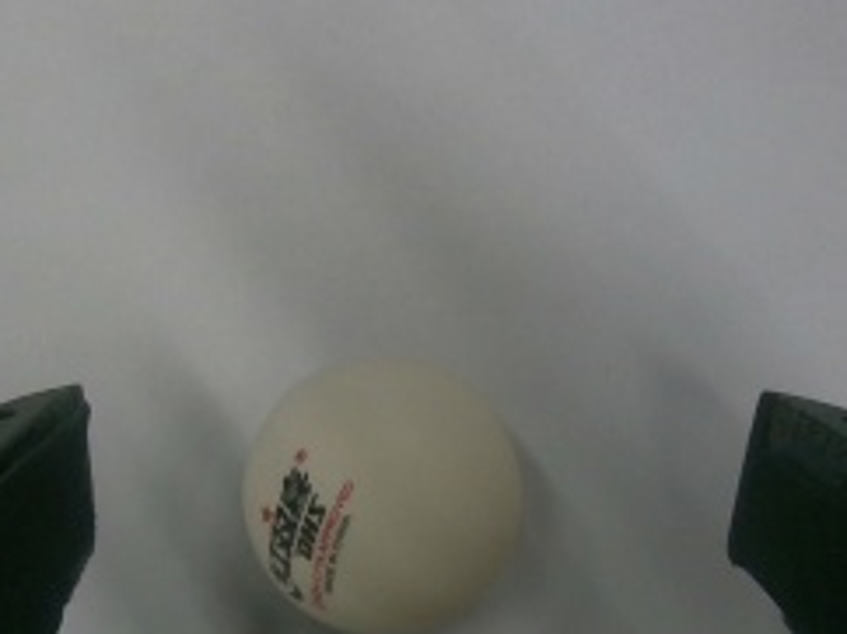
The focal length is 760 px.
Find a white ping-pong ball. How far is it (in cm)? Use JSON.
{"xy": [383, 495], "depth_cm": 9.6}
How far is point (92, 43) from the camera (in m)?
0.153
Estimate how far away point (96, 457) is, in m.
0.134
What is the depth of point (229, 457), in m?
0.135
